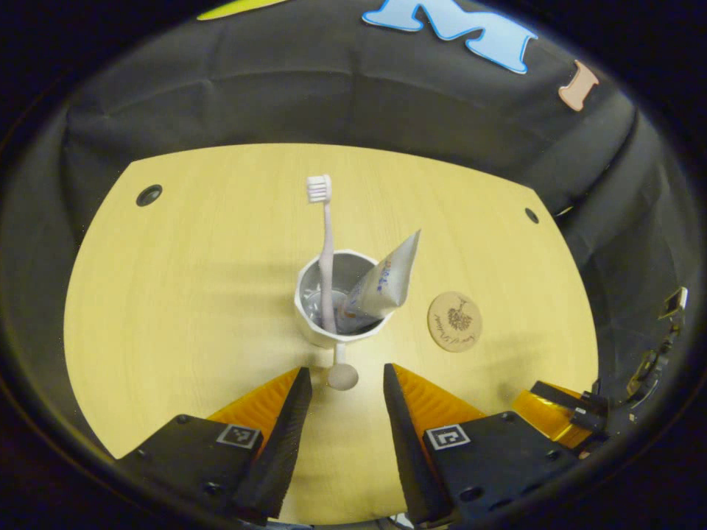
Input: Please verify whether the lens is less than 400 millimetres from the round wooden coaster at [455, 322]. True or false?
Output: True.
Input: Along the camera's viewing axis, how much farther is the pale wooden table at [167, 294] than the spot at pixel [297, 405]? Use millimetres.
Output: 111 millimetres.
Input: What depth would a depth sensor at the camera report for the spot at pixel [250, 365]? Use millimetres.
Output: 199 millimetres.
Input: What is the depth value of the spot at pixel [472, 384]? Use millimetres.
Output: 239 millimetres.
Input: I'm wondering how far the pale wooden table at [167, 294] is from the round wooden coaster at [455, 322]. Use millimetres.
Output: 357 millimetres.
